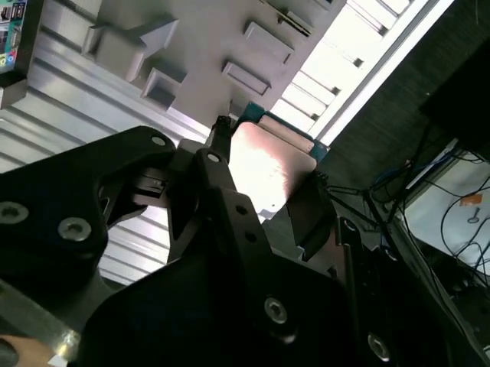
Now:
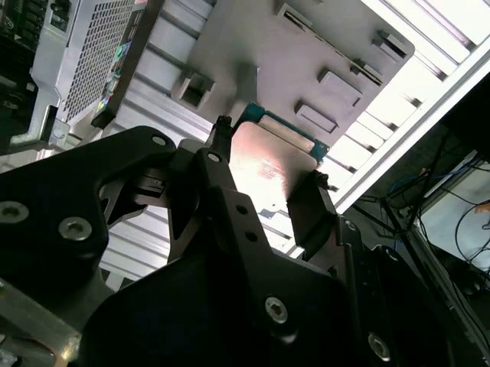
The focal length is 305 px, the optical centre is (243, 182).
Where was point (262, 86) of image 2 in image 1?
[184, 43]
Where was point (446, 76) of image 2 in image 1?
[387, 30]
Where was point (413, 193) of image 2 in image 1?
[397, 185]
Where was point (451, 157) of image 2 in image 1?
[435, 149]
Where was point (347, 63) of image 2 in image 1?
[274, 15]
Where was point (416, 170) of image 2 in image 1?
[400, 162]
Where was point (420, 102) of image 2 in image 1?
[362, 61]
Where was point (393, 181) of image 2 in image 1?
[376, 174]
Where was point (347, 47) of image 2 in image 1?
out of view
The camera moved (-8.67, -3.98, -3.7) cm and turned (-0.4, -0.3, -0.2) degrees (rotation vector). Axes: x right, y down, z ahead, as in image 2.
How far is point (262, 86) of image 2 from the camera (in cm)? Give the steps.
In image 1: (184, 43)
Lens distortion: small
With the camera's turn undone = (184, 43) rotated by (0.4, 0.3, 0.2) degrees = (186, 40)
Disparity in x = 186 − 262 = -76 px
Pixels from centre = 186 − 243 = -57 px
Depth = (focal length × move right − pixels from centre × move ahead) / disparity = (305 × (-8.67) − (-57) × (-3.7)) / (-76) = (-2644.35 − 210.9) / (-76) = -2855.25 / (-76) = 37.6 cm
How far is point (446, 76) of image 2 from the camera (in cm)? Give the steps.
In image 1: (387, 30)
Lens distortion: small
With the camera's turn undone = (387, 30) rotated by (0.4, 0.3, 0.2) degrees = (390, 27)
Disparity in x = 390 − 446 = -56 px
Pixels from centre = 390 − 243 = 147 px
Depth = (focal length × move right − pixels from centre × move ahead) / disparity = (305 × (-8.67) − 147 × (-3.7)) / (-56) = (-2644.35 − (-543.9)) / (-56) = -2100.45 / (-56) = 37.5 cm
